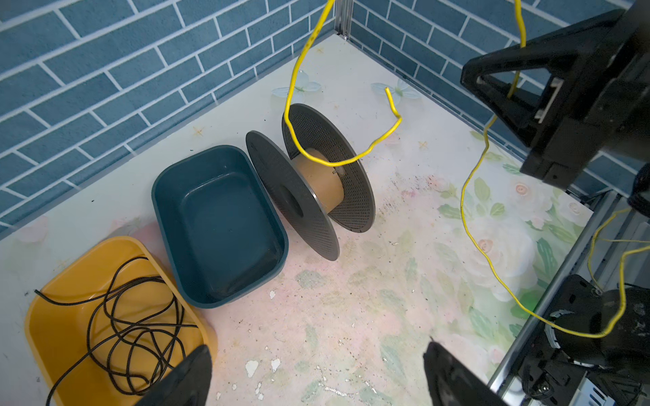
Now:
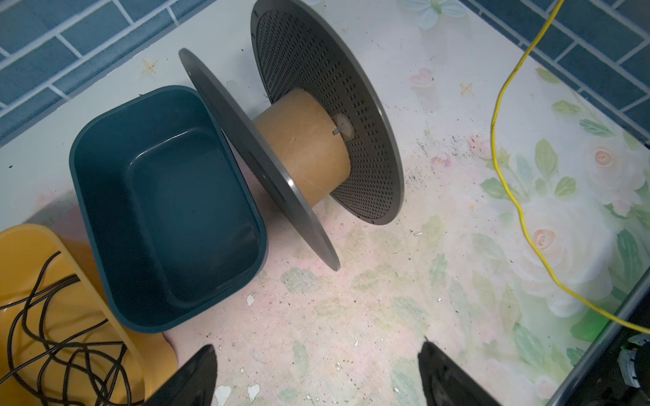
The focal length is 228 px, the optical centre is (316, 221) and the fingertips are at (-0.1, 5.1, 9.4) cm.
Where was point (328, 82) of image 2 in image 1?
[327, 144]
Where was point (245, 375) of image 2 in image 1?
[269, 352]
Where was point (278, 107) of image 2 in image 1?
[300, 159]
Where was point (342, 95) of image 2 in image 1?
[337, 153]
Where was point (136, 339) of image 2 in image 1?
[196, 313]
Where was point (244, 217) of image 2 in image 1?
[268, 234]
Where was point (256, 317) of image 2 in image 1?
[276, 307]
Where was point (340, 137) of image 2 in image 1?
[336, 175]
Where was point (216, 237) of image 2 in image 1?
[247, 248]
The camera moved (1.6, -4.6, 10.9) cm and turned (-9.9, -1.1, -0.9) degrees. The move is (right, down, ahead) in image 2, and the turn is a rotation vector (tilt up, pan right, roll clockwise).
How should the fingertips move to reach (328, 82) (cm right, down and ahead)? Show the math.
Same point in image 1: (327, 144)
Lens distortion: small, but non-square pixels can throw off triangulation
Estimated depth ≈ 14.5 cm
Right of the camera ≈ 0.8 cm
Down from the camera ≈ -8.3 cm
From the fingertips = (right, down, depth) − fingertips = (0.8, -8.3, 14.5) − (-0.1, 5.1, 9.4) = (0.9, -13.4, 5.1) cm
If I closed now, would that point be between the fingertips? no
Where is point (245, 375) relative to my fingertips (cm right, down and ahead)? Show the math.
Same point in image 1: (269, 352)
Lens distortion: small
With the camera's turn undone = (269, 352) rotated by (9.9, 1.1, 0.9) degrees = (275, 303)
Disparity in y = 303 − 375 = -72 px
Pixels from centre = 303 − 221 = 82 px
Depth = (focal length × move down − pixels from centre × move ahead) / disparity = (228 × (-4.6) − 82 × 10.9) / (-72) = (-1048.8 − 893.8) / (-72) = -1942.6 / (-72) = 27.0 cm
Right of the camera ≈ -8.3 cm
Down from the camera ≈ 17.0 cm
From the fingertips = (right, down, depth) − fingertips = (-8.3, 17.0, 27.0) − (-0.1, 5.1, 9.4) = (-8.2, 11.9, 17.6) cm
If I closed now, would that point be between the fingertips? no
